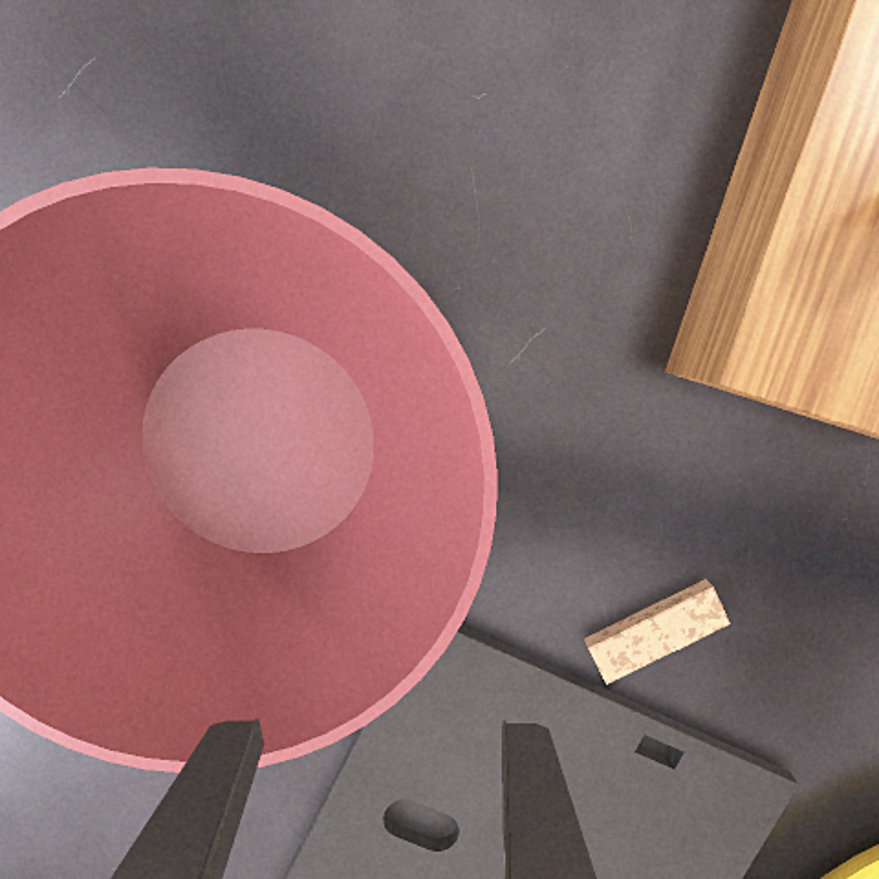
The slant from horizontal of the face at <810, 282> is 0 deg.
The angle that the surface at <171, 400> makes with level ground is 0 deg.
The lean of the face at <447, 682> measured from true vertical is 90 deg.
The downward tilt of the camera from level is 80 deg.
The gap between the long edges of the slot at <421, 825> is 2 centimetres.
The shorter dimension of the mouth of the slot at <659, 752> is 1 centimetre.
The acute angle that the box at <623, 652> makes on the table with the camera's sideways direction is 27 deg.
